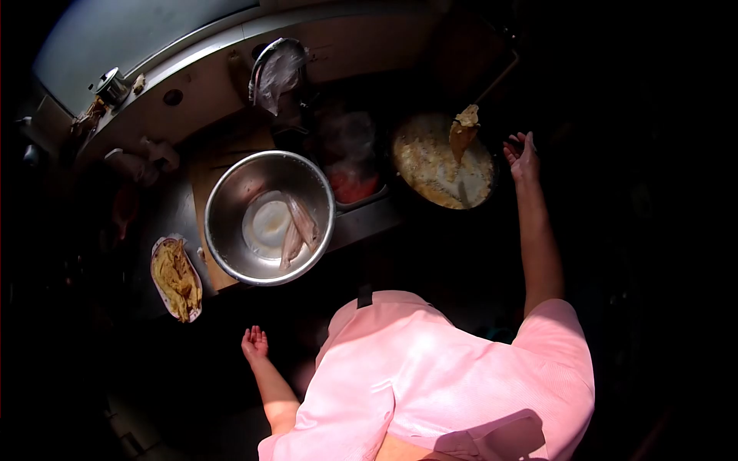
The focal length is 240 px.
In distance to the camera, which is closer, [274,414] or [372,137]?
[274,414]

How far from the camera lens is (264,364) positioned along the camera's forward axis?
530 millimetres

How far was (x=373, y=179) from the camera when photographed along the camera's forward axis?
0.798 m

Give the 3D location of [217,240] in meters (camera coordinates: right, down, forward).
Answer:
(-0.371, 0.030, 0.567)

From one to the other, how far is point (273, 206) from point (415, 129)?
0.503 meters

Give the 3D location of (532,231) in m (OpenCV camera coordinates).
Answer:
(0.328, 0.004, 0.344)

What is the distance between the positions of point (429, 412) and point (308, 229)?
0.547 m

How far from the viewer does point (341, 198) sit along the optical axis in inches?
31.59

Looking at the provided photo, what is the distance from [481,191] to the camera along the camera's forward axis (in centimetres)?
66.2

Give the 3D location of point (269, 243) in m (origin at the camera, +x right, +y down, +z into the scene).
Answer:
(-0.243, 0.042, 0.654)

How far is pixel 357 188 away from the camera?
808 mm

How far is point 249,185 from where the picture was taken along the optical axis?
2.150ft

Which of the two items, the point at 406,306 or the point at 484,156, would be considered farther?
the point at 484,156

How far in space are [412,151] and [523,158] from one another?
0.348 meters

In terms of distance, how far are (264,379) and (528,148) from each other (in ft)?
2.703

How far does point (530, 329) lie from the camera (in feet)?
0.753

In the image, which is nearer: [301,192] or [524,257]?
[524,257]

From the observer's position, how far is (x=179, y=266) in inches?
22.58

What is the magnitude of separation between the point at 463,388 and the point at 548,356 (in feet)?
0.353

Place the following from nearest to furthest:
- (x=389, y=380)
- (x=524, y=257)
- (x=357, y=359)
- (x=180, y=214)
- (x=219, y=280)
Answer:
(x=389, y=380) → (x=357, y=359) → (x=524, y=257) → (x=219, y=280) → (x=180, y=214)

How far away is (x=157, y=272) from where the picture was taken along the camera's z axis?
21.49 inches

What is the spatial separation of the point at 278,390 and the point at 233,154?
726 millimetres

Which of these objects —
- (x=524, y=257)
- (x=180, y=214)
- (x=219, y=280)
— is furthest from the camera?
(x=180, y=214)
